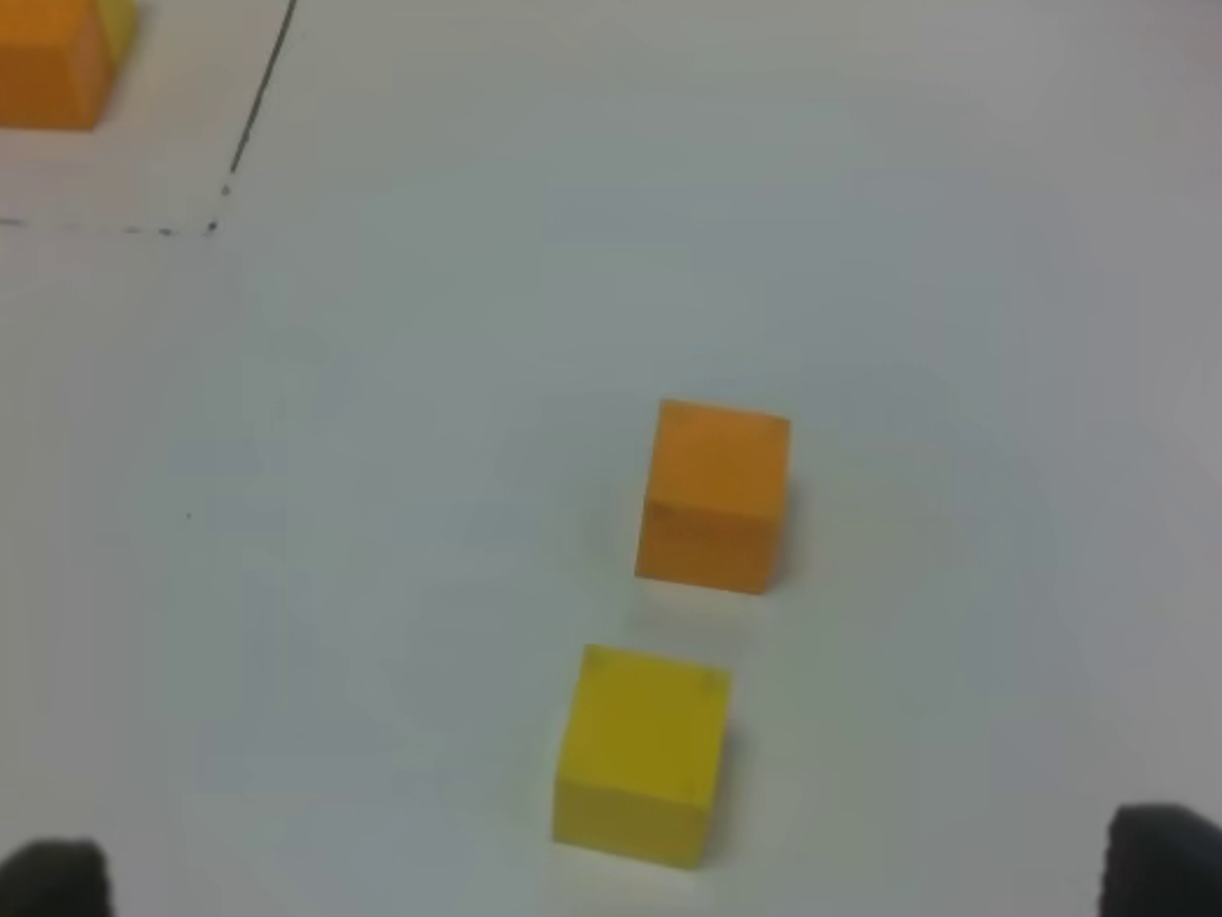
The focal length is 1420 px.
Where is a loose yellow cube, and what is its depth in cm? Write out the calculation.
Location: (640, 754)
Endpoints: (621, 854), (661, 660)
Size in the image = √((661 − 621)² + (854 − 660)²) = 198 px
Actual size ≈ 5.3 cm
Distance from the camera = focal length × actual size / size in the image = 1420 × 5.3 / 198 = 38.0 cm
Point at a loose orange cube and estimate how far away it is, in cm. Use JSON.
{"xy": [714, 493], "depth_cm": 41.6}
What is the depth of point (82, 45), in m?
0.581
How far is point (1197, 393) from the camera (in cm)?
50.3
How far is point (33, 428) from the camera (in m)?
0.484
